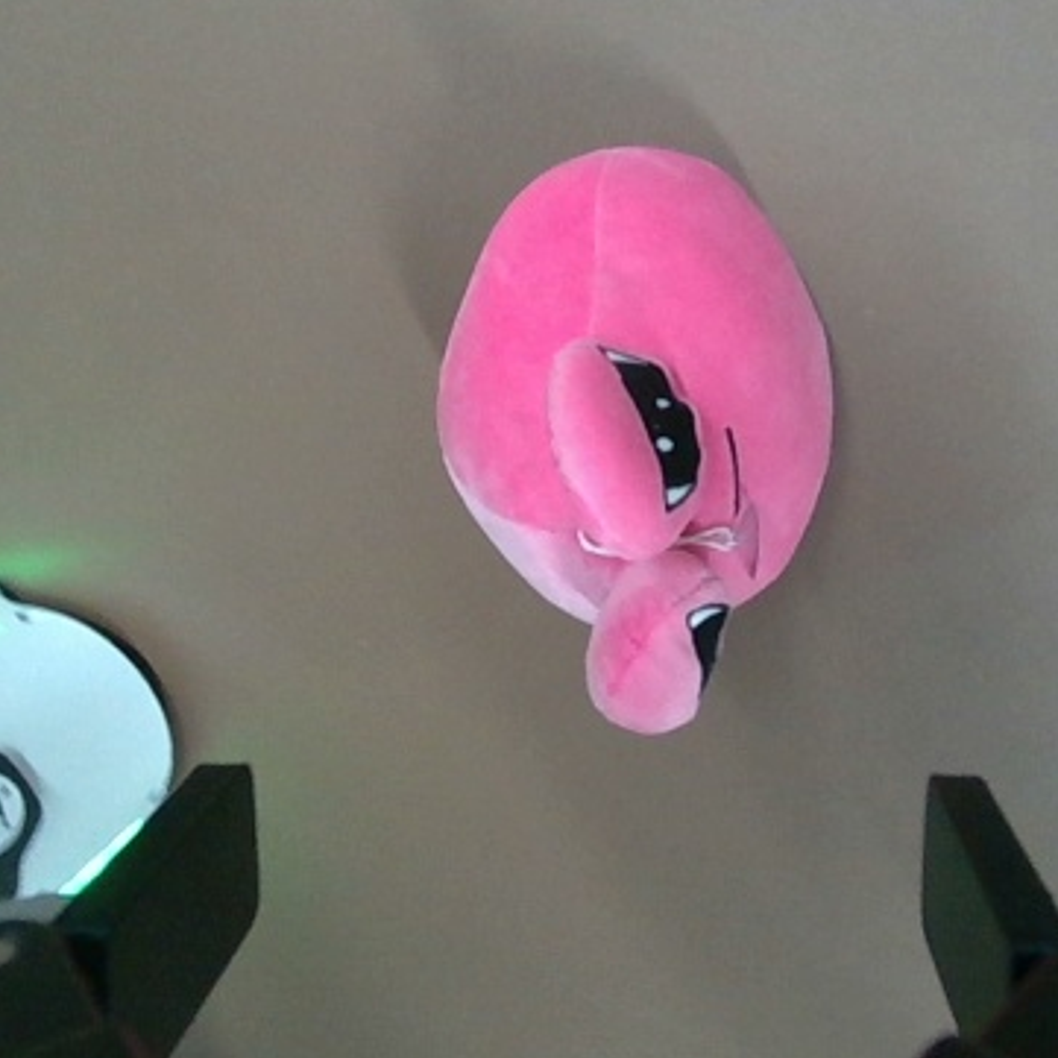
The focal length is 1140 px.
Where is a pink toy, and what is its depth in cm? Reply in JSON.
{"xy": [637, 356], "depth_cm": 33.6}
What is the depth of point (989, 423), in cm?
46.7
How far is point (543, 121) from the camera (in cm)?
46.0
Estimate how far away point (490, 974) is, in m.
0.63
